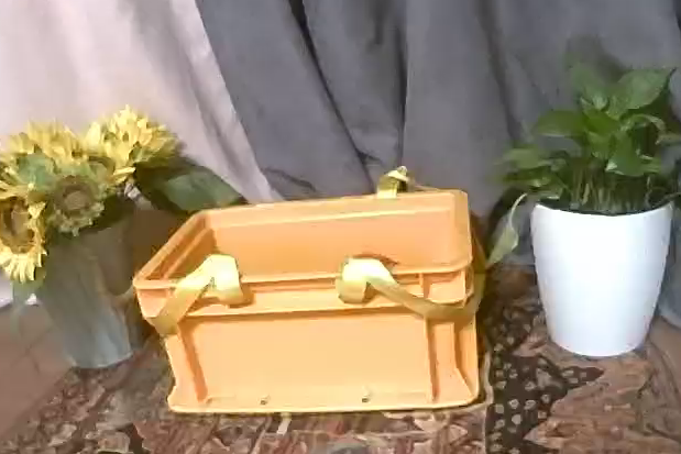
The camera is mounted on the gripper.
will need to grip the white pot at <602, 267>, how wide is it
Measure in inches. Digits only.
4.7

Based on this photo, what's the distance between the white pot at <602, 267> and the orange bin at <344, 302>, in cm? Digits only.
23.5

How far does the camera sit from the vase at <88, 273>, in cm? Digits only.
64.8

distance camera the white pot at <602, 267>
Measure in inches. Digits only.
23.6

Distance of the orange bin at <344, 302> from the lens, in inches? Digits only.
21.4

